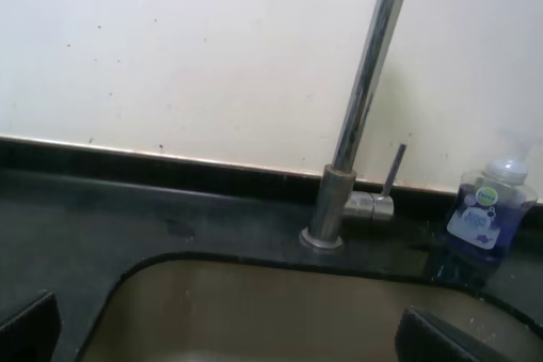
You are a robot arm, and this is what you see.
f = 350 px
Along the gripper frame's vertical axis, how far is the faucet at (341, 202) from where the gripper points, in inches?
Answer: down: 4.8 in
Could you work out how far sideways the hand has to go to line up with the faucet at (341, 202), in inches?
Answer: right: 4.9 in
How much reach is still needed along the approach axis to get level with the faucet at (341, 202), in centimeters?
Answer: 27.8 cm
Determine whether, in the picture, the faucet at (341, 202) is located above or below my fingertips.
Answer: above
